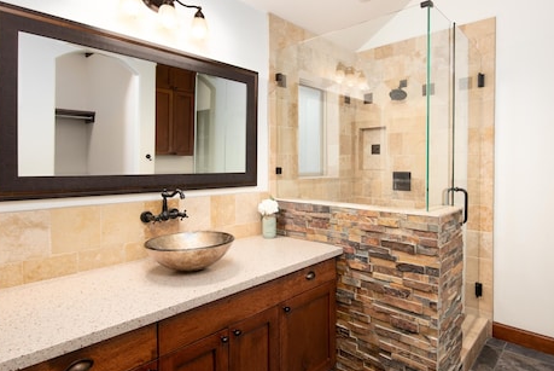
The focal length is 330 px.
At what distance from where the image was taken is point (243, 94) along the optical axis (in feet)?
7.53

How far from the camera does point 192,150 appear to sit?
81.0 inches

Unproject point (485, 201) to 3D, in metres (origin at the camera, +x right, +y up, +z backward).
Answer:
(1.62, -0.12, -2.51)

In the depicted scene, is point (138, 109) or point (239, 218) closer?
point (138, 109)

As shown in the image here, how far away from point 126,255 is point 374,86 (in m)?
2.33

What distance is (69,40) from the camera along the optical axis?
1.55 m

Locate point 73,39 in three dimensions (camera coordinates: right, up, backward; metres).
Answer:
(-0.94, 0.68, -1.56)

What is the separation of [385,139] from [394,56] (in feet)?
2.21

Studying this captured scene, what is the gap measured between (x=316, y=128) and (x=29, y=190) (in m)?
2.02

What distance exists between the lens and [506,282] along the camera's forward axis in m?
2.46

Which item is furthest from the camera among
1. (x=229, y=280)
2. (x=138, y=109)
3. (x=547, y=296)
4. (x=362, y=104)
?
(x=362, y=104)

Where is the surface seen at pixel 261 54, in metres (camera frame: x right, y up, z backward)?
(-0.11, 0.96, -2.41)

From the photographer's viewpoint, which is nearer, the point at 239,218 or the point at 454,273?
the point at 454,273

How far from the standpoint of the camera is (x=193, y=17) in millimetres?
1977

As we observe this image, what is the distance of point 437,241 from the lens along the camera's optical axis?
1.66m

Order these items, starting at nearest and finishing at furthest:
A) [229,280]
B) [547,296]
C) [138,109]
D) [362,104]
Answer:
[229,280], [138,109], [547,296], [362,104]

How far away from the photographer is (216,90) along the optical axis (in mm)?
2139

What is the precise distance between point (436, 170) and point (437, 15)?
3.10 feet

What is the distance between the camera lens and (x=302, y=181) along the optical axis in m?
2.64

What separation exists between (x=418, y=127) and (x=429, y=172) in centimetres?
51

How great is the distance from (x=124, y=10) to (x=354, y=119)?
6.50ft

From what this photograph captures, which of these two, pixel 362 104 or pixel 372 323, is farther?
pixel 362 104

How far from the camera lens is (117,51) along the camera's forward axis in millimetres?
1709
